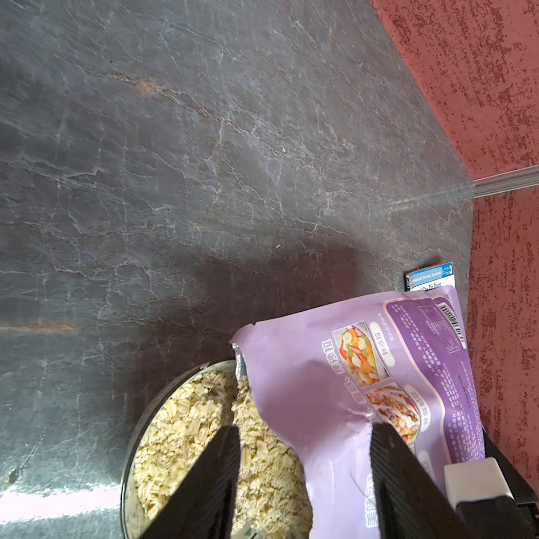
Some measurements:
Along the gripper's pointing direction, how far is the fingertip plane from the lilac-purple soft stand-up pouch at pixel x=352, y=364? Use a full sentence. The forward distance from the fingertips along the approach axis to the lilac-purple soft stand-up pouch is 92 mm.
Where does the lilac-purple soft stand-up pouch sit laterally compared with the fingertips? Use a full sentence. Laterally, the lilac-purple soft stand-up pouch lies away from the gripper tips by 31 mm right.
